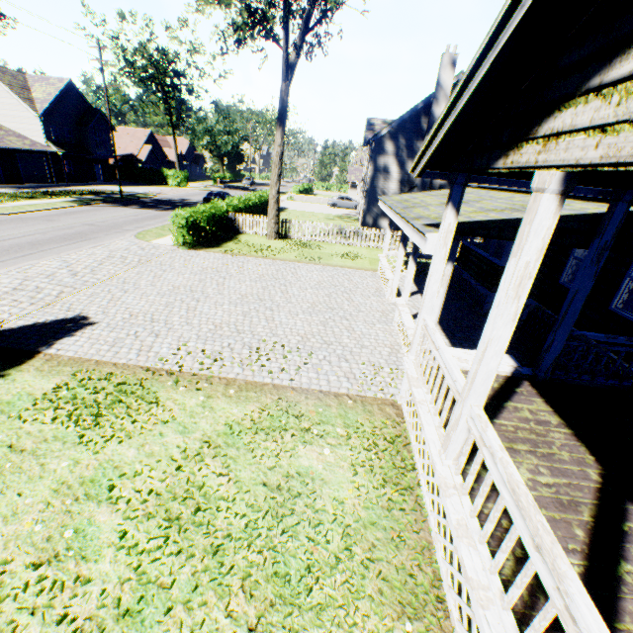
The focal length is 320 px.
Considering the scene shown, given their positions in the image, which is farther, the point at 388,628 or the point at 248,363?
the point at 248,363

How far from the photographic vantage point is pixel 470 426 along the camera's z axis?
141 inches

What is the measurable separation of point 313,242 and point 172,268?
951 centimetres

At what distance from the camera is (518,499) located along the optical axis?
8.52 feet

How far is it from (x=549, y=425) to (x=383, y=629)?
12.4 feet

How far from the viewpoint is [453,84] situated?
22.1 metres

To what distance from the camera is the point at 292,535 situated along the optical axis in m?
4.07

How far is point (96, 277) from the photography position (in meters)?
11.6

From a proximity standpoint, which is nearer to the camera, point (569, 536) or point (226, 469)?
point (569, 536)

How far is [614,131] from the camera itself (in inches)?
80.0

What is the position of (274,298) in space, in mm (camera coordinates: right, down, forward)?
(-1522, -663, 11461)

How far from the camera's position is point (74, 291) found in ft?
33.9

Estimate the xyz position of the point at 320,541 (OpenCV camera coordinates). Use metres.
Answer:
(0.06, 2.87, 4.04)

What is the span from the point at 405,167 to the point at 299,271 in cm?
1554

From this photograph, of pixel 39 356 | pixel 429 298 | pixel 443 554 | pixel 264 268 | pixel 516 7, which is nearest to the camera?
pixel 516 7

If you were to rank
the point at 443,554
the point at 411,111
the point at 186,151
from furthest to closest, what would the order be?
the point at 186,151, the point at 411,111, the point at 443,554

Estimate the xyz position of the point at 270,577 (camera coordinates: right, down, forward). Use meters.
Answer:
(-0.53, 3.03, 3.68)

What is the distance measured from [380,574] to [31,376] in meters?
7.31

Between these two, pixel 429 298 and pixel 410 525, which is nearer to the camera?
pixel 410 525

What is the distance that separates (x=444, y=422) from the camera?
487 cm

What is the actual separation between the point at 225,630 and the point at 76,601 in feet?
5.24

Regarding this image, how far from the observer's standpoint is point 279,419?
590 cm

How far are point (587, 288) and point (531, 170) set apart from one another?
12.3 feet
